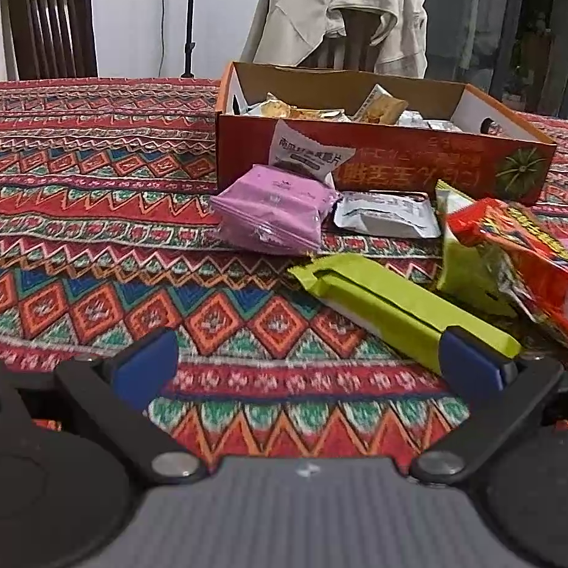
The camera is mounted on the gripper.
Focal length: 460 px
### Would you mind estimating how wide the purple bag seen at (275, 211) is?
72 millimetres

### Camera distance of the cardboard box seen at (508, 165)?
405 millimetres

